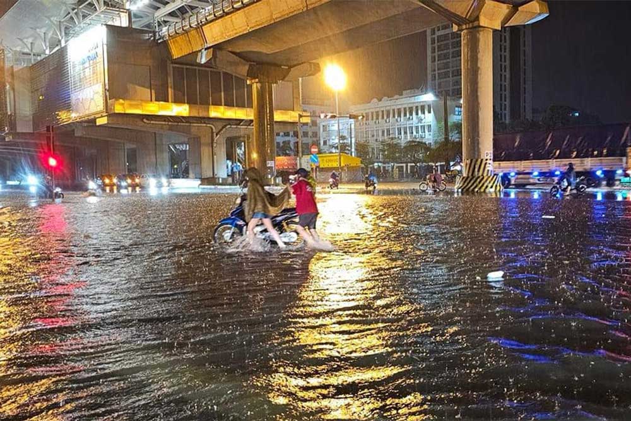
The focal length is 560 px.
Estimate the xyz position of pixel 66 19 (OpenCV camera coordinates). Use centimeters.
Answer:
(-2921, -2236, 6600)

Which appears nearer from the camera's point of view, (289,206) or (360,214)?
(360,214)

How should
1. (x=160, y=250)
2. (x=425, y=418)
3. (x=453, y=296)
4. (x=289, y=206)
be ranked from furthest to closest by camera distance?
(x=289, y=206) > (x=160, y=250) > (x=453, y=296) > (x=425, y=418)

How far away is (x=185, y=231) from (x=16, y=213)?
11.4 m

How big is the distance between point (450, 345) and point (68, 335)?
3479 millimetres

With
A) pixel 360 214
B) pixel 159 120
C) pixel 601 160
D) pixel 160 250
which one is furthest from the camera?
pixel 159 120

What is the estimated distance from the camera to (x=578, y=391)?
3723mm

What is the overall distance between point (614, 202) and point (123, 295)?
1808 centimetres

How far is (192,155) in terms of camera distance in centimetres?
5850

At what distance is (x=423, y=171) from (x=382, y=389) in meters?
76.8

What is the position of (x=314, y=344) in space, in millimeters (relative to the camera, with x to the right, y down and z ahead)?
(-8, 1141, 4797)

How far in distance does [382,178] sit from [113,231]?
2403 inches

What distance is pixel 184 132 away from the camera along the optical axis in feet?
184

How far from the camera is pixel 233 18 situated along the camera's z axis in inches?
1544

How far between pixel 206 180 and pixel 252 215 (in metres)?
47.2

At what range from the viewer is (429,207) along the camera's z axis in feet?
65.2

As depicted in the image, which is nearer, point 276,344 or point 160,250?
point 276,344

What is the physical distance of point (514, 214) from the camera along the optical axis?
16.3 m

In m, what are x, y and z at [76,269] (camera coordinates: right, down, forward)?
(-3.71, 0.92, 8.73)

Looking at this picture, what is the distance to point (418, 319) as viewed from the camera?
5.48m

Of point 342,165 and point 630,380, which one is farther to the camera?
point 342,165

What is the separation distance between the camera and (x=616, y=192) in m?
26.2

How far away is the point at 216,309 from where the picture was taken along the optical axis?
6105 millimetres
